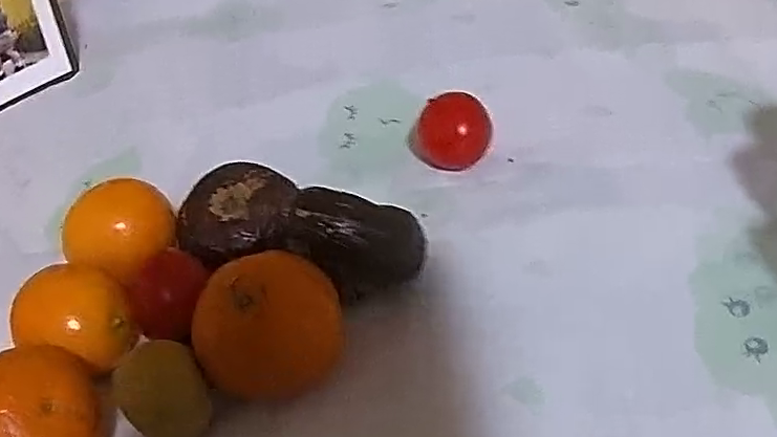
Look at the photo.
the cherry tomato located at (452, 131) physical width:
2.7 cm.
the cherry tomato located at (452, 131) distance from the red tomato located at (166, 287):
10.7 cm.
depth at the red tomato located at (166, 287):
17.0 cm.
